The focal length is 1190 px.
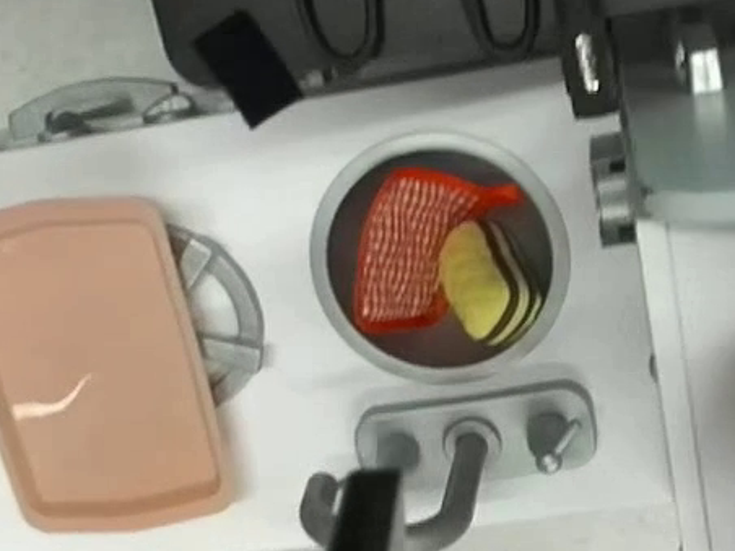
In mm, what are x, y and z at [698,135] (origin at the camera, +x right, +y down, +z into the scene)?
(111, -47, 395)

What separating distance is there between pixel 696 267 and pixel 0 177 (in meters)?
0.56

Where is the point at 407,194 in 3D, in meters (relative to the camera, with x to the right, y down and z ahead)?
(0.026, -0.050, 0.751)

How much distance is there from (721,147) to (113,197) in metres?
0.48

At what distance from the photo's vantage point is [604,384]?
74.5 centimetres

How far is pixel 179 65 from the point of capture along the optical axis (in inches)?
19.23

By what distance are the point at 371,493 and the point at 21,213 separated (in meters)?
0.67

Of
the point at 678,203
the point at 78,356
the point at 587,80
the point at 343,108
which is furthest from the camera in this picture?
the point at 78,356

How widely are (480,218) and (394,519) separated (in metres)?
0.63

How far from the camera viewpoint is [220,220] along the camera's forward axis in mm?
771

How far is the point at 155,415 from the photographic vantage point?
796mm

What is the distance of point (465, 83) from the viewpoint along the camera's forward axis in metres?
0.72

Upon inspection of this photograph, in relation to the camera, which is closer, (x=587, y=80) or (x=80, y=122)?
(x=587, y=80)

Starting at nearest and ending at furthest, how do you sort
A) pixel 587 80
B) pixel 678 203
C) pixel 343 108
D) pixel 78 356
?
pixel 678 203
pixel 587 80
pixel 343 108
pixel 78 356

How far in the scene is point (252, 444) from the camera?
0.81 metres

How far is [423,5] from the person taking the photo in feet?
1.52

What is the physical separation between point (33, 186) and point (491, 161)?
29.0 cm

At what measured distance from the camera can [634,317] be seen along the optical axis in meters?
0.73

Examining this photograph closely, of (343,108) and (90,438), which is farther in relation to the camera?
(90,438)

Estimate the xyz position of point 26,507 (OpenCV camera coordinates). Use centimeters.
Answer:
(-22.7, 15.8, 82.8)

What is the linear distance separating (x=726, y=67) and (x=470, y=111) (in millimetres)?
211

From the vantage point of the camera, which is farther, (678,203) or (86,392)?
(86,392)

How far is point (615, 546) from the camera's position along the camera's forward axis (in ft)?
4.13
